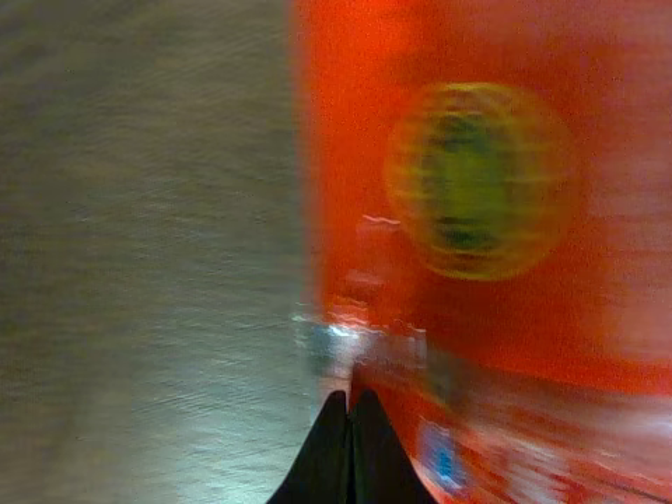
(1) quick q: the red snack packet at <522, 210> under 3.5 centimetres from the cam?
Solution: Nope.
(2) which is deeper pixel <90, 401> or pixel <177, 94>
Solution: Pixel <90, 401>.
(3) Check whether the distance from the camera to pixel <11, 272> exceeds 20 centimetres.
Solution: Nope.
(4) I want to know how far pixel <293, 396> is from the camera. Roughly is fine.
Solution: 11 centimetres.
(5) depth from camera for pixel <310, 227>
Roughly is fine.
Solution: 10 centimetres.
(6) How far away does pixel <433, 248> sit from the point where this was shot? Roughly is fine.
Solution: 9 centimetres.
